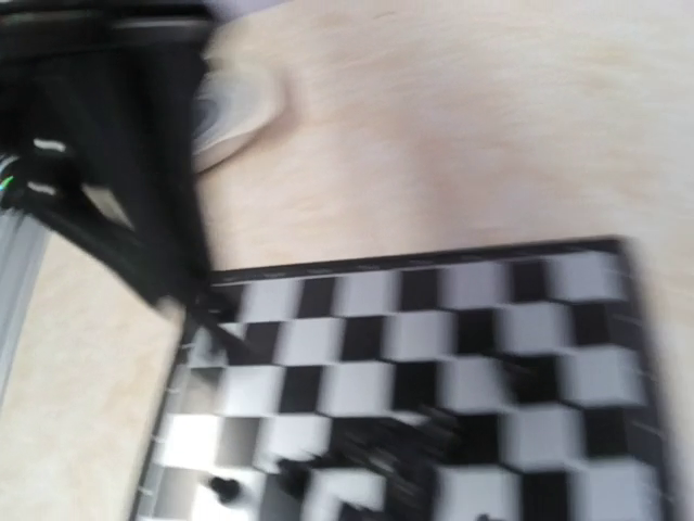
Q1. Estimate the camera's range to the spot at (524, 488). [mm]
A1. around 239 millimetres

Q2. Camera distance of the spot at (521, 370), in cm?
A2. around 27.5 centimetres

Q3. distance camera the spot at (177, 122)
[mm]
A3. around 157 millimetres

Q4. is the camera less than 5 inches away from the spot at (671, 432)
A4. nope

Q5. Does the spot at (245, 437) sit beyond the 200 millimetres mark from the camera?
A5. yep

